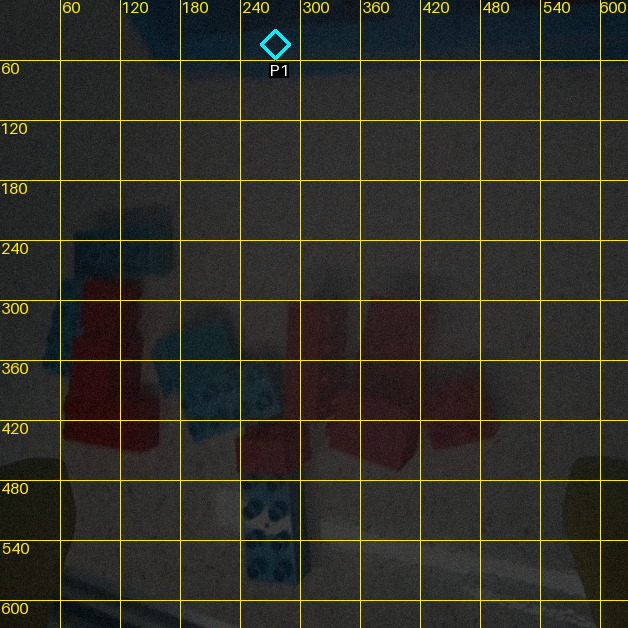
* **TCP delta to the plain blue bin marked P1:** 1.9 cm to the left, then 3.4 cm up, then 25.5 cm forward.
